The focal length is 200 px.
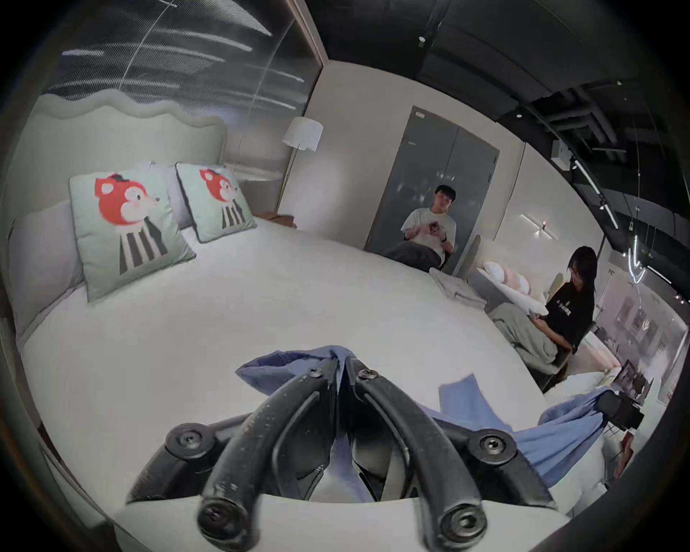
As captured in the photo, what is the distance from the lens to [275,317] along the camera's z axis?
1.632 ft

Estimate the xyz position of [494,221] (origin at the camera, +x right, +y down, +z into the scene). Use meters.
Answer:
(2.267, -0.824, 2.498)

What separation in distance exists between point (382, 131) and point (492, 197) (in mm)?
1842

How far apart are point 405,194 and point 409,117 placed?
1.110 meters

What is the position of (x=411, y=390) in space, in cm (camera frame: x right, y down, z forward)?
(15.0, 26.2, 40.2)

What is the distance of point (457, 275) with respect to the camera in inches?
113.03

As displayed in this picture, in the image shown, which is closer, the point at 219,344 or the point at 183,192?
the point at 219,344

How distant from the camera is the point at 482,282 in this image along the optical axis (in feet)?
7.427

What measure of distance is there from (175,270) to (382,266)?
98.0 cm

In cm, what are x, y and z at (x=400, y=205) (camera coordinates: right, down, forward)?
(75.1, -96.4, 261.3)

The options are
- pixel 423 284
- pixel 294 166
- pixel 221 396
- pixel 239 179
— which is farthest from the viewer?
pixel 294 166

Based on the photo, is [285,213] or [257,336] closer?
[257,336]

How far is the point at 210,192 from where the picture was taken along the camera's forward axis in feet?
2.466

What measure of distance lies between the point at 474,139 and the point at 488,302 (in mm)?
2254

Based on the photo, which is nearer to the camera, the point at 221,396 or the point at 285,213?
the point at 221,396

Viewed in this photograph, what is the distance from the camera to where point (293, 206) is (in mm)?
2702

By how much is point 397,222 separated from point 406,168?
0.765m

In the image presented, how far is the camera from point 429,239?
1693 mm

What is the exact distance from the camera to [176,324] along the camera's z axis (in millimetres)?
347

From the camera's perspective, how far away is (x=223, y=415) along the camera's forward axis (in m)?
0.236

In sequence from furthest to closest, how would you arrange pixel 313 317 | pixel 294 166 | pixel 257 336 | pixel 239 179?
1. pixel 294 166
2. pixel 239 179
3. pixel 313 317
4. pixel 257 336

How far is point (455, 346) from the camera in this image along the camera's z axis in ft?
2.007

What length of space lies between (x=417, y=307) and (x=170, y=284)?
0.872m
